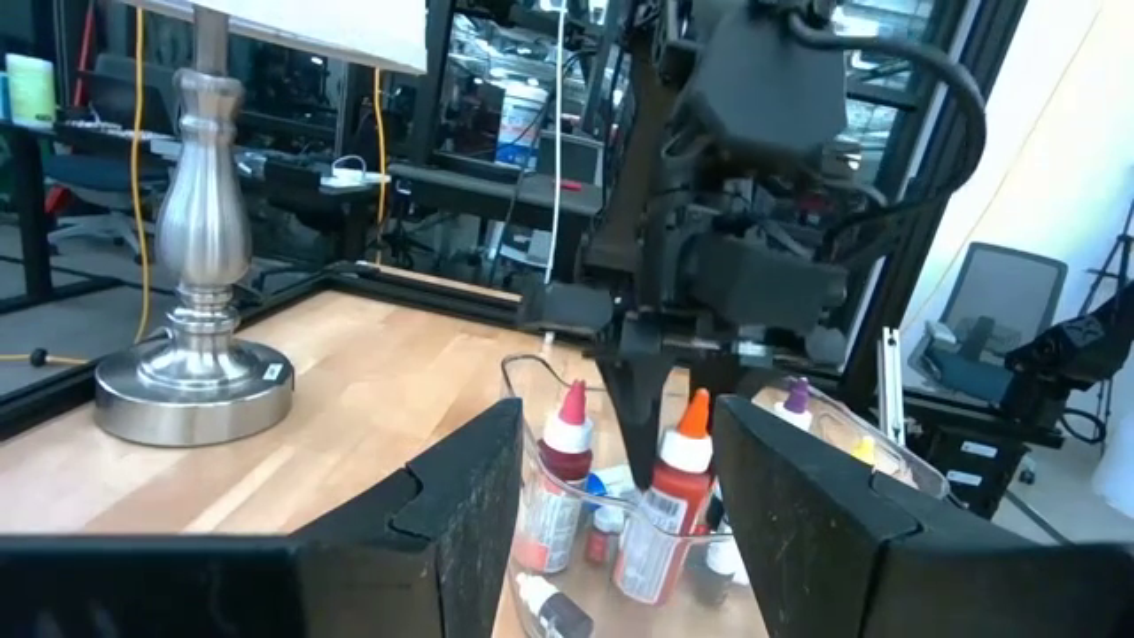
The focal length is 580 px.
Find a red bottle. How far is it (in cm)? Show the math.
Position in the image: (651, 559)
Edge pixels: (651, 488), (704, 508)
Size in the image = sqrt((704 - 651)^2 + (508 - 488)^2) = 57 px
True size: about 3.0 cm
Distance from the camera = focal length * true size / size in the image = 580 * 3.0 / 57 = 30.5 cm
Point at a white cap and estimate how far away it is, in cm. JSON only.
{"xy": [686, 452], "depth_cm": 28.5}
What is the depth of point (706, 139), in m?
0.255
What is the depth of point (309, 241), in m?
2.387
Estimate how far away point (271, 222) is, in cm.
243.0
